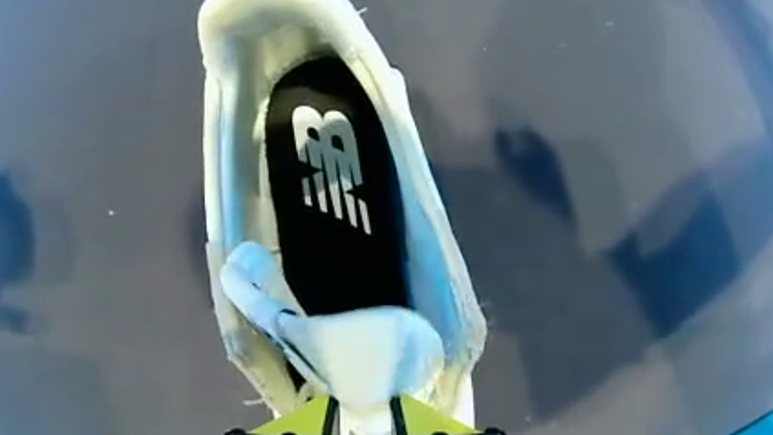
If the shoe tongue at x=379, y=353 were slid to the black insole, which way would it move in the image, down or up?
Up
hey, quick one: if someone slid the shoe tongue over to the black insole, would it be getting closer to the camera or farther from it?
Farther
